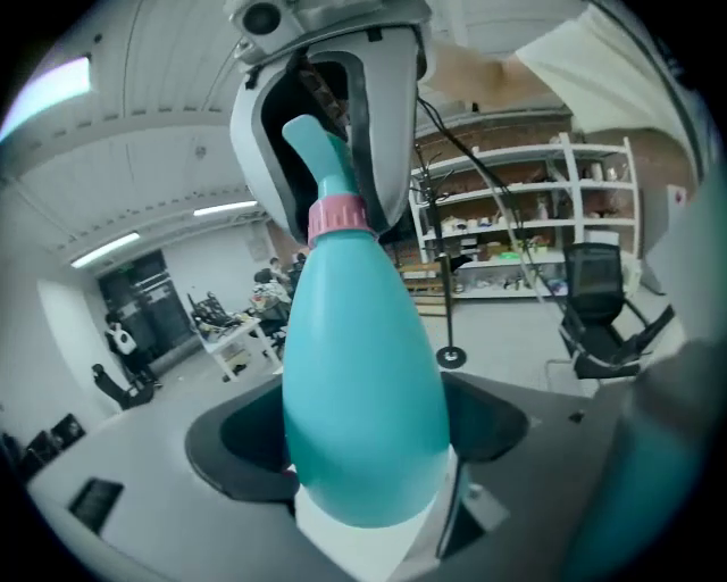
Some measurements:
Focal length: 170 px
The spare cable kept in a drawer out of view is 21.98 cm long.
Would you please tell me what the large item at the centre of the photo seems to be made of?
It seems to be made of smooth plastic.
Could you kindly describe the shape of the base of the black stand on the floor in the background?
The base of the stand is a flat, round disc.
Estimate the camera's range to the pink collar at (340, 213). Roughly is fine. Don't use digits.
eight centimetres
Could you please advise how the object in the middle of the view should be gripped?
Hold it gently around its body, without squeezing hard, so that it doesn't deform or squirt out any contents.
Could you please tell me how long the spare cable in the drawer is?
21.98 cm
